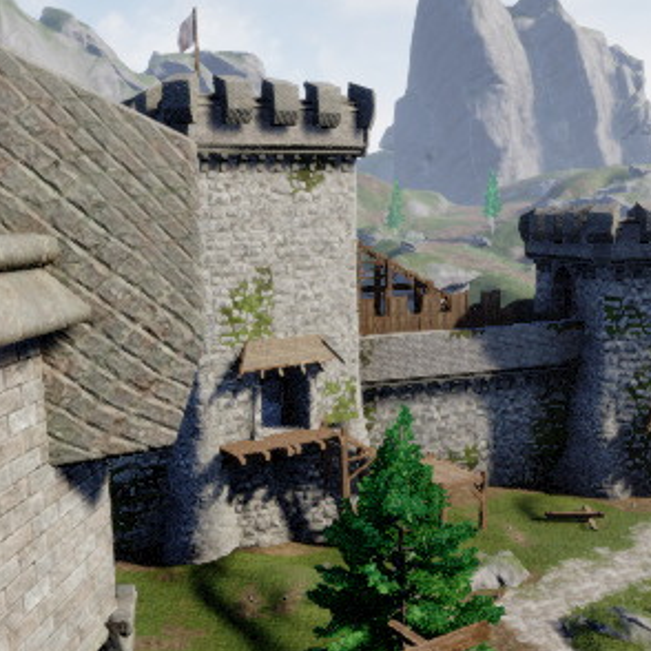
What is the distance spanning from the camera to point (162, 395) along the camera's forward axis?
4059 mm

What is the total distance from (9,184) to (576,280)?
47457 millimetres

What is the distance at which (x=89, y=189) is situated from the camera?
3.68 meters

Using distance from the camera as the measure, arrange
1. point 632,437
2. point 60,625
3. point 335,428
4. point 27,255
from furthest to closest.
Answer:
point 632,437 > point 335,428 > point 60,625 > point 27,255

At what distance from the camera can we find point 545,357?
4614 centimetres

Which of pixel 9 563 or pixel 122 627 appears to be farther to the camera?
pixel 122 627

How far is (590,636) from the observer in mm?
30199

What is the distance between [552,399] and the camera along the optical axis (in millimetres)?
47356

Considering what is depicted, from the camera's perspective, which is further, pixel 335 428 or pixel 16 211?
pixel 335 428

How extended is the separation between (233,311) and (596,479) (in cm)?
2551

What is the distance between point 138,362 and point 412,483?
1590 centimetres

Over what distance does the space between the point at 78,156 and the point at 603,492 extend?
1844 inches

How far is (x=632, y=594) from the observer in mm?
34590

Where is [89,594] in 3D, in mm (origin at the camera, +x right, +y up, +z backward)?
(-1466, -1659, -4161)

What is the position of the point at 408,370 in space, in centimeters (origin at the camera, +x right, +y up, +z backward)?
(445, -265, -4284)

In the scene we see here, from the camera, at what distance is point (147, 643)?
2832 cm

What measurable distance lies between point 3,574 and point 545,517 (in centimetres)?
4310

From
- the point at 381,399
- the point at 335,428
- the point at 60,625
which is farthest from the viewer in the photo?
the point at 381,399

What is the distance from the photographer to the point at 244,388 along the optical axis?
34.9 meters

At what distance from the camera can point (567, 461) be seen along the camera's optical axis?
46843 millimetres

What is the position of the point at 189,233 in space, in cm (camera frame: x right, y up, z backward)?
(-82, 54, -406)

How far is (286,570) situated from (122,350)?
103ft

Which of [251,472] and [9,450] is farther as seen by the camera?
[251,472]
